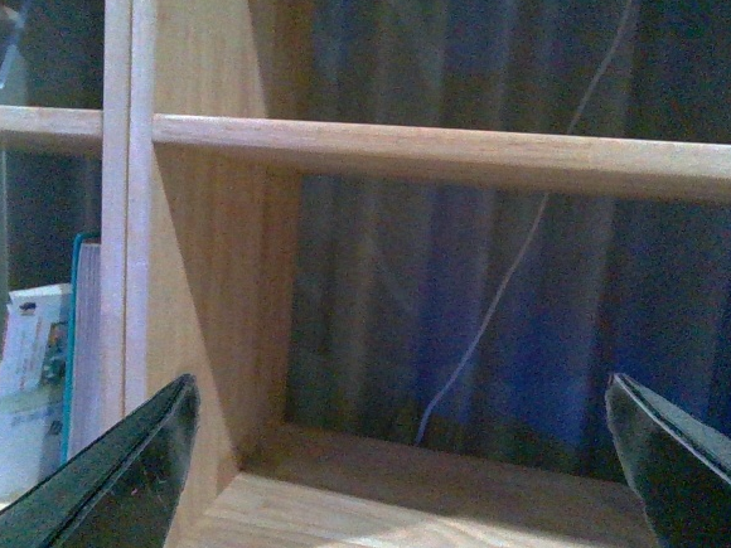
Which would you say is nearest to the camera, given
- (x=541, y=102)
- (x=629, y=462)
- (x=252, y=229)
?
(x=629, y=462)

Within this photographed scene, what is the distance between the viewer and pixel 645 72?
22.36 inches

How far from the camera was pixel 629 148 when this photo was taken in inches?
10.39

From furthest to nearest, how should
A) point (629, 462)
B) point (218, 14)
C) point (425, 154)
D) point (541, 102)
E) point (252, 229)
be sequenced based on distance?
point (541, 102) > point (252, 229) > point (218, 14) > point (425, 154) > point (629, 462)

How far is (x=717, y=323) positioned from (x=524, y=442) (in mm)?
271

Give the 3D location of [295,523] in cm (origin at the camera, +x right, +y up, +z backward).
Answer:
(-6.3, -22.6, -44.8)

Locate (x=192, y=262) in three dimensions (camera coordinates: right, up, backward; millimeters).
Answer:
(-133, 9, -384)

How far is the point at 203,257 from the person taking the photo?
15.77 inches

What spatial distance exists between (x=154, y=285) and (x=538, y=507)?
0.428 metres

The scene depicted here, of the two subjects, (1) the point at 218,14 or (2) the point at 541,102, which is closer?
(1) the point at 218,14

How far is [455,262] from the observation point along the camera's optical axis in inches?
26.00

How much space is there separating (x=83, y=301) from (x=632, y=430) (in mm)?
387

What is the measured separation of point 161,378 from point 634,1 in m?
0.625

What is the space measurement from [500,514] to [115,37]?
51.3 centimetres

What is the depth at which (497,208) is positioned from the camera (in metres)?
0.640

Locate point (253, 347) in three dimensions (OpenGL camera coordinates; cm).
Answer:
(-11.7, -7.7, -52.6)

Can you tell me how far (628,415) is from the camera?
0.293ft

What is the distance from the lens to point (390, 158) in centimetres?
30.3

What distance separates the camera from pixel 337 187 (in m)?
0.690

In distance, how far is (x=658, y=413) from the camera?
0.280 ft

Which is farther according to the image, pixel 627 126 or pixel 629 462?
pixel 627 126

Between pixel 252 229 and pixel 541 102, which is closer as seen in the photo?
pixel 252 229
